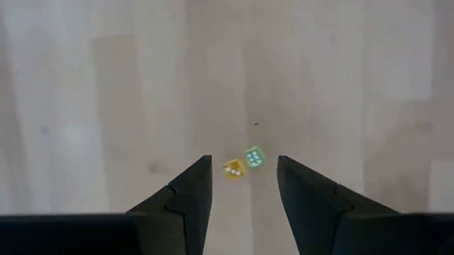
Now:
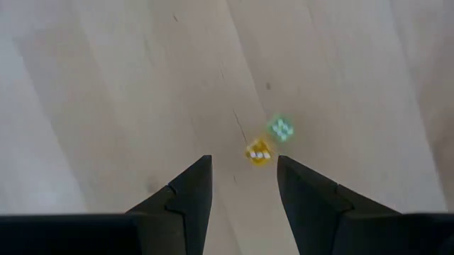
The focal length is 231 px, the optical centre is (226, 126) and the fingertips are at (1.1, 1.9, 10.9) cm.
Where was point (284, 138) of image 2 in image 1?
[254, 164]
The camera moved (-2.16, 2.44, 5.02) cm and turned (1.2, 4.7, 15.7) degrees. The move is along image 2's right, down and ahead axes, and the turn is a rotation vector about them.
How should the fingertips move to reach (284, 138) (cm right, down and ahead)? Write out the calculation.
In image 1: (254, 164)
Lens distortion: small
Corrected for the turn = (254, 164) rotated by (-1.2, -4.7, -15.7) degrees = (245, 162)
Disparity in x = 245 - 284 = -39 px
Pixels from centre = 245 - 226 = 19 px
Depth = (focal length * move right - pixels from centre * move ahead) / disparity = (231 * (-2.16) - 19 * 5.02) / (-39) = (-498.96 - 95.38) / (-39) = -594.34 / (-39) = 15.2 cm
Right of the camera = (x - centre x) * depth / focal length = (284 - 226) * 15.2 / 231 = 3.8 cm
Down from the camera = (y - centre y) * depth / focal length = (138 - 126) * 15.2 / 231 = 0.8 cm
Offset = (right, down, depth) - fingertips = (3.8, 0.8, 15.2) - (1.1, 1.9, 10.9) = (2.7, -1.1, 4.3) cm
Between the fingers? no
